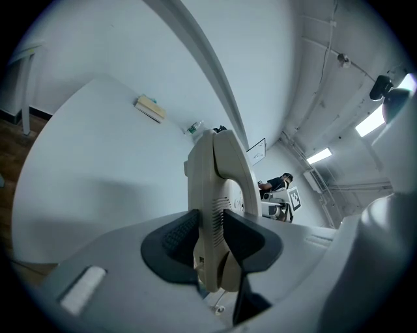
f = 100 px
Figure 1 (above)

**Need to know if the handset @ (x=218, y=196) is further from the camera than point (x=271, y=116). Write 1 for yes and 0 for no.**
0

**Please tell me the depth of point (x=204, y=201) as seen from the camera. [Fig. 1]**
10.7 cm.

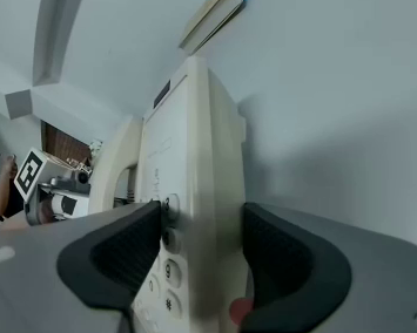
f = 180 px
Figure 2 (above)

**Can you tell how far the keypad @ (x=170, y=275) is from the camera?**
9.8 cm.

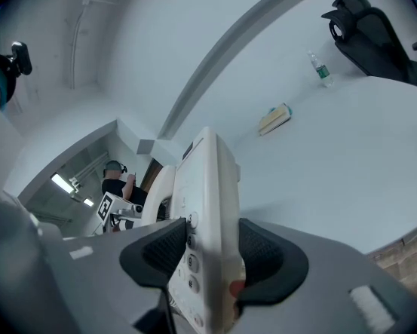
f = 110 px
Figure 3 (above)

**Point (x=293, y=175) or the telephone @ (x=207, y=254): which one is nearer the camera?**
The telephone @ (x=207, y=254).

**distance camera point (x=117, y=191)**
96.8 cm.

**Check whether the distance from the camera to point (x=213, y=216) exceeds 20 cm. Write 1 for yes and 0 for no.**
0

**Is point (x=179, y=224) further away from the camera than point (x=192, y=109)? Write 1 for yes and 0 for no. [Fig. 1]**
0

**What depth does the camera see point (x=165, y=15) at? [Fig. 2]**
60.6 cm.

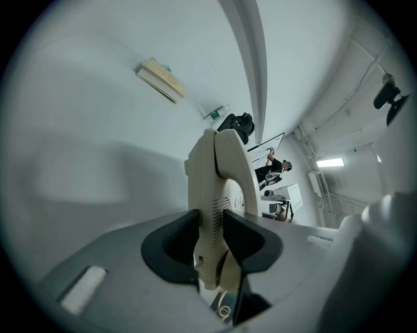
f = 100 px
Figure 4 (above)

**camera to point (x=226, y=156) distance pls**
10.3 cm.

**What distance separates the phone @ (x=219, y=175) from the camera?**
10.7 cm.

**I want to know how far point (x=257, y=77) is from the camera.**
84.3 cm.

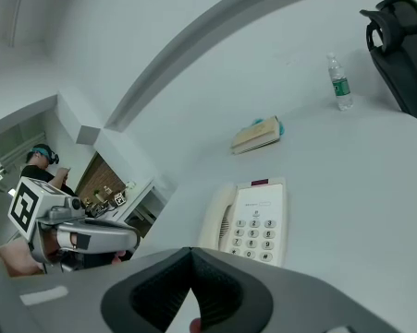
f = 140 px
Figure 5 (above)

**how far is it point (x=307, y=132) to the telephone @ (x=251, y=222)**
45.2 cm.

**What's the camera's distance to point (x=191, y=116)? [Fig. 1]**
121.5 cm.

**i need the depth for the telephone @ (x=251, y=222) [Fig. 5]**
24.0 cm.

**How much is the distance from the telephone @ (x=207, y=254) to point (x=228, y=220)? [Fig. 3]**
3.2 cm.

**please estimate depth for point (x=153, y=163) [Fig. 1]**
38.3 cm.

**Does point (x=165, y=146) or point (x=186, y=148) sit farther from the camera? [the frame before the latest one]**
Point (x=186, y=148).

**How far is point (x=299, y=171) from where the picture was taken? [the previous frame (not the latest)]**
322.1 cm.

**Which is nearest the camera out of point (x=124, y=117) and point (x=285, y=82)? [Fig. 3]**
Point (x=285, y=82).

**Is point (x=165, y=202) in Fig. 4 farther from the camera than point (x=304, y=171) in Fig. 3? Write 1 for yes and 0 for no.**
0

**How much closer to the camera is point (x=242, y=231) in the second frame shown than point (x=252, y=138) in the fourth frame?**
254.2 cm.

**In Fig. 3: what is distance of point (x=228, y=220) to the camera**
8.9 cm.

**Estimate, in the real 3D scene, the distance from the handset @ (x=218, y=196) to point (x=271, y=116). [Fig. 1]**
268.9 cm.

